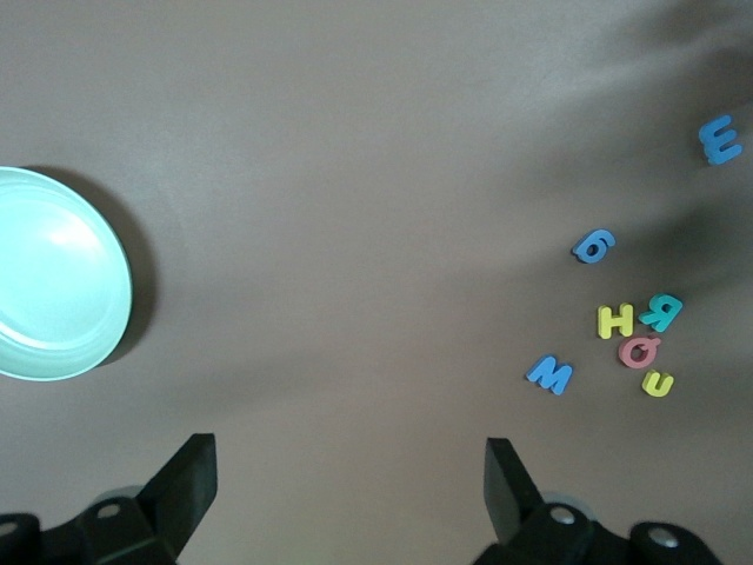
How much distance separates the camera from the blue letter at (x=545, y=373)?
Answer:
0.445 m
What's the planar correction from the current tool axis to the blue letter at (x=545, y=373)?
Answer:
0.171 m right / 0.047 m down
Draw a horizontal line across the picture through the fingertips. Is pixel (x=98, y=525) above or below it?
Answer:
below
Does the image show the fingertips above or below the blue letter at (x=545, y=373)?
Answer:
below
